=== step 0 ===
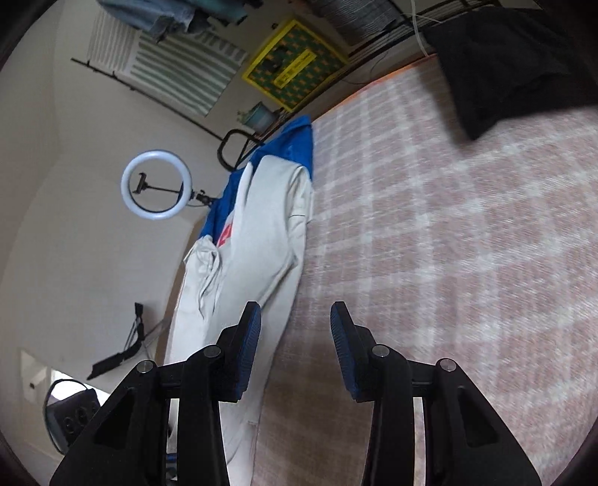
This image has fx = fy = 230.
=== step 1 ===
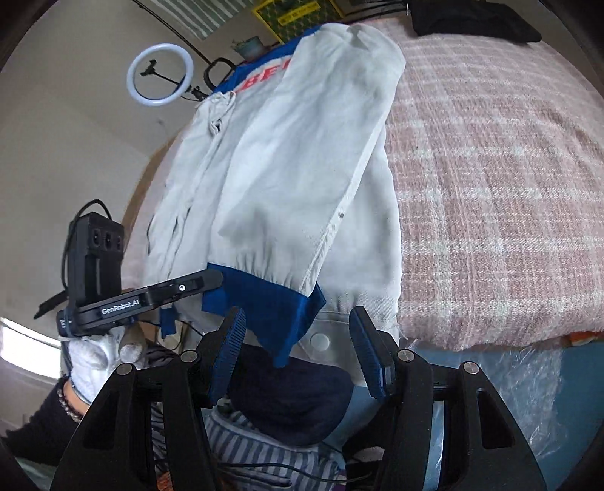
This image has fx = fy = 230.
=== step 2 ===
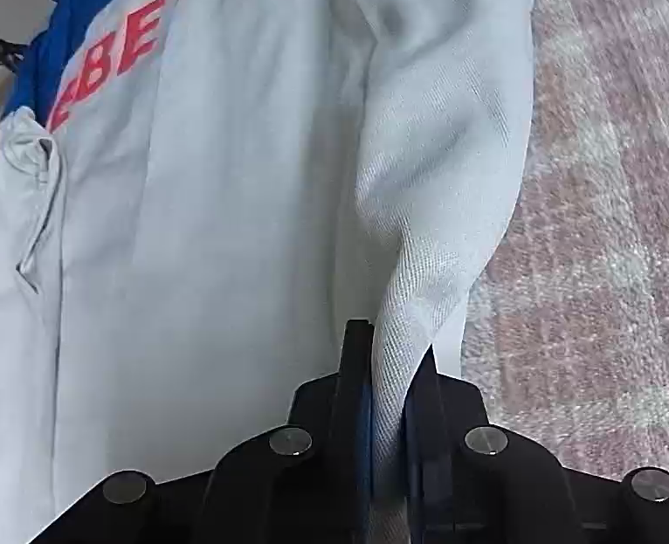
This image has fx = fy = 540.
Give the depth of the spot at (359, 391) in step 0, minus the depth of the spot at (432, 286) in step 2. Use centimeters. -4.8 cm
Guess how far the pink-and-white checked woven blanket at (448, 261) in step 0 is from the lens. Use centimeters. 11.9 cm
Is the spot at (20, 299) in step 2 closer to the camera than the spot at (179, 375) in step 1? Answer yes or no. No
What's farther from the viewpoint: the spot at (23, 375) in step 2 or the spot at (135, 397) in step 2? The spot at (23, 375) in step 2
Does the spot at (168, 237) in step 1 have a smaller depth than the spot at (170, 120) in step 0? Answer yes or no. Yes
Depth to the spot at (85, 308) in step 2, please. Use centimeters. 27.6 cm
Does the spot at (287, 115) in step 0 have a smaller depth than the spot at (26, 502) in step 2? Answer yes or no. No
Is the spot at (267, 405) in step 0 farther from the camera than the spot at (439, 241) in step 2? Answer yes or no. Yes
